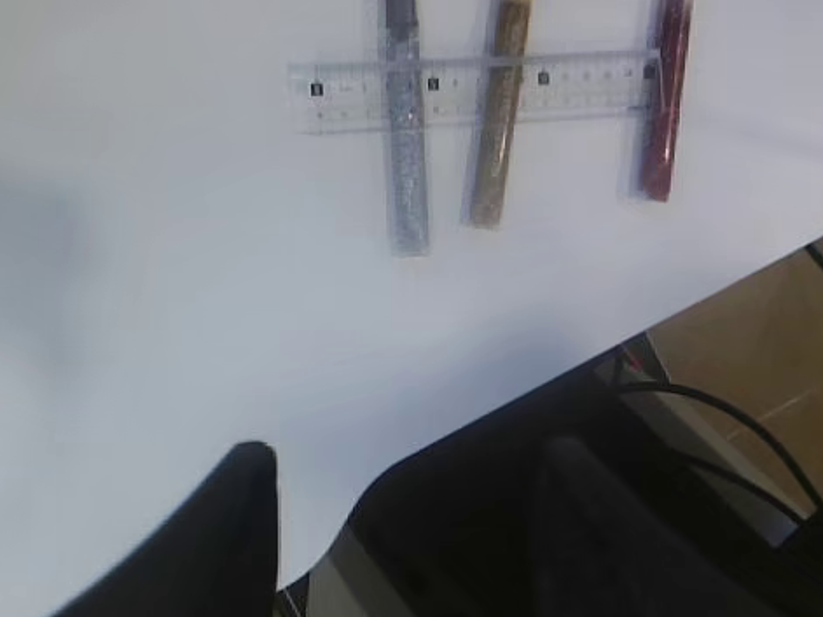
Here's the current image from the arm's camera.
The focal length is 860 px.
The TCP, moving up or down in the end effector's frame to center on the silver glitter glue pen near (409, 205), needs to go 3 cm down.
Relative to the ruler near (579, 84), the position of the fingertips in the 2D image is lower.
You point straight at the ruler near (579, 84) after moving 8 cm right and 1 cm up.
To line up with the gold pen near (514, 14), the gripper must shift right.
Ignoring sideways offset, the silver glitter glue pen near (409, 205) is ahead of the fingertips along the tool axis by 25 cm.
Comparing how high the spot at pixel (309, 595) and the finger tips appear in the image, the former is lower.
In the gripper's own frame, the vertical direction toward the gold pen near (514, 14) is up.
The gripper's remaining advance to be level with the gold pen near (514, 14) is 29 cm.
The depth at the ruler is 39 cm.
